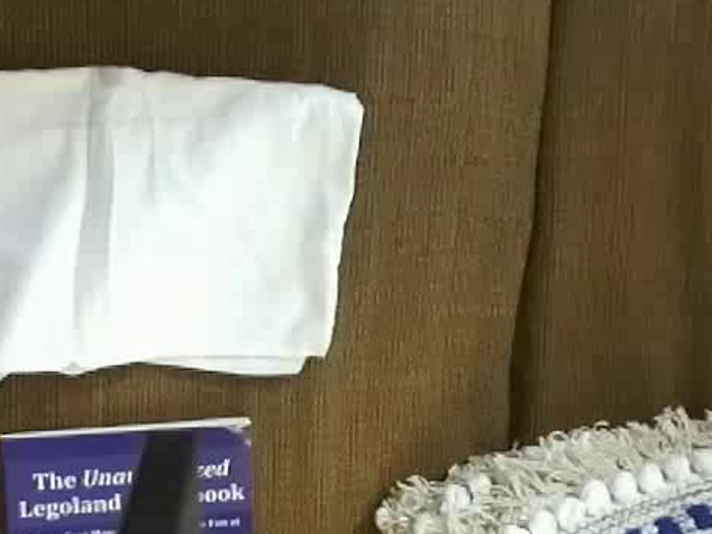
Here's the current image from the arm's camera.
Measured in 3D, the distance from the spot at pixel (408, 220) to the spot at pixel (347, 91) is 3.6 in.
The spot at pixel (408, 220) appears at a camera distance of 29.0 in.
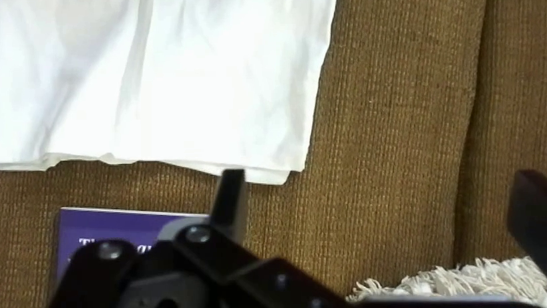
Measured in 3D, the distance from the spot at pixel (23, 19) to the spot at pixel (429, 33) is 13.4 in.
The spot at pixel (429, 33) appears at a camera distance of 16.3 in.
